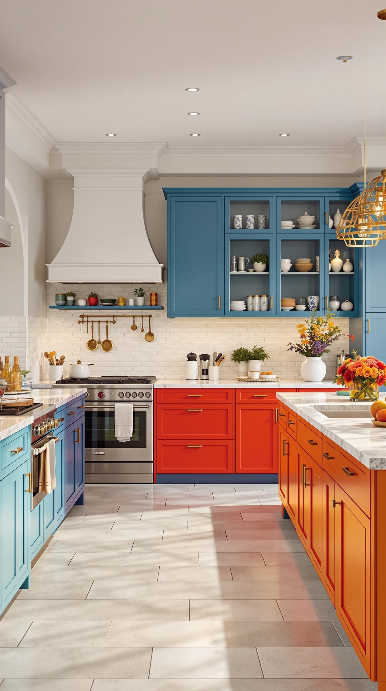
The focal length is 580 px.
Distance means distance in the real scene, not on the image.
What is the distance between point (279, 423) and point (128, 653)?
2340mm

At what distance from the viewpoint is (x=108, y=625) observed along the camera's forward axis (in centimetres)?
292

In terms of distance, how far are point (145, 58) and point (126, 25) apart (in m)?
0.47

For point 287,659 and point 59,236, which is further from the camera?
point 59,236

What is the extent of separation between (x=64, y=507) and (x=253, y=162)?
3.97 meters

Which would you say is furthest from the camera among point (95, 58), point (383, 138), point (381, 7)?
point (383, 138)

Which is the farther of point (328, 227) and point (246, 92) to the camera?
point (328, 227)

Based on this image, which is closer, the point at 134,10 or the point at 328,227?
the point at 134,10

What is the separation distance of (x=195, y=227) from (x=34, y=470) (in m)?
3.45

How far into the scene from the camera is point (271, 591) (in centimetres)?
332

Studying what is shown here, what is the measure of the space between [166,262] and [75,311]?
118 centimetres

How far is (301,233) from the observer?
6.18 metres

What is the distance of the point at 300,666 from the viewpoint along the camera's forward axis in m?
2.54

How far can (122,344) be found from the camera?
6.49 meters

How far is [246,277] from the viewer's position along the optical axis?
648 cm

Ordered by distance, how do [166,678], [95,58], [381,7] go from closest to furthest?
1. [166,678]
2. [381,7]
3. [95,58]

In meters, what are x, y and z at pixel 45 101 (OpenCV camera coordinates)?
(-1.23, -2.04, 4.82)

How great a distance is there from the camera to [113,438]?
5.74 metres

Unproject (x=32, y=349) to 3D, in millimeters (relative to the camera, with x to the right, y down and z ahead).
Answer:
(-1664, 46, 5980)

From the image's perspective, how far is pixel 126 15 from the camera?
3482mm

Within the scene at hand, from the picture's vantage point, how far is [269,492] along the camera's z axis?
217 inches

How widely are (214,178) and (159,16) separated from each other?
2.87m

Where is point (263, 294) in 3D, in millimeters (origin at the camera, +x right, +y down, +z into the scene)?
(791, -574, 6480)
